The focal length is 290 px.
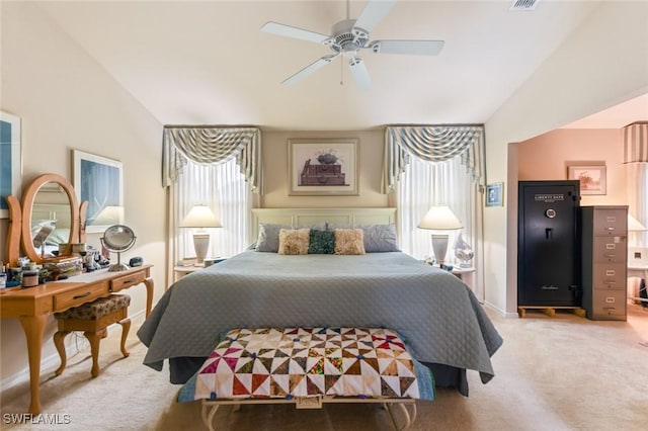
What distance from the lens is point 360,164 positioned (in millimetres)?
4145

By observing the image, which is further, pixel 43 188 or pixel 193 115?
pixel 193 115

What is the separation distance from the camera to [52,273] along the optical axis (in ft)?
7.08

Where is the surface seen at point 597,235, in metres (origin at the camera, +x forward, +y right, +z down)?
(3.31, 3.11, 0.22)

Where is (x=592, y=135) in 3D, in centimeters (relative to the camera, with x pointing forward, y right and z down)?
(392, 362, -108)

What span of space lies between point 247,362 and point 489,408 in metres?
1.54

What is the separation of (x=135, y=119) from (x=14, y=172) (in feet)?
5.15

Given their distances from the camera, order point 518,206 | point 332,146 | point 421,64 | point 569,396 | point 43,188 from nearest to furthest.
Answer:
point 569,396 → point 43,188 → point 421,64 → point 518,206 → point 332,146

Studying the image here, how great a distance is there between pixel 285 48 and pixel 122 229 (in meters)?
2.33

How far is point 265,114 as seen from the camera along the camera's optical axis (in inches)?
147

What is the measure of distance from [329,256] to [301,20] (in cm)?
216

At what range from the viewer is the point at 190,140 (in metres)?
4.02

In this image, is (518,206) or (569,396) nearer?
(569,396)

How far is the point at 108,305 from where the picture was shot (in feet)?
7.52

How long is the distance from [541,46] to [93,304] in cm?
438

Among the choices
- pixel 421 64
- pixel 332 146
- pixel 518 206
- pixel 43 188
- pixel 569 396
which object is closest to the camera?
pixel 569 396

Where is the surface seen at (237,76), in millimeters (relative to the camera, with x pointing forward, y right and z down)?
(3055, -907, -1459)

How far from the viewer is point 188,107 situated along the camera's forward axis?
3.61 m

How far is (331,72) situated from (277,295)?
2.34m

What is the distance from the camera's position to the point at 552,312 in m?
3.48

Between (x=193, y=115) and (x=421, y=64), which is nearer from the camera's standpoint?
(x=421, y=64)

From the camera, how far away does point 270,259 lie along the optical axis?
2.83m

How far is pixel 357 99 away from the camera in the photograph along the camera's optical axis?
136 inches
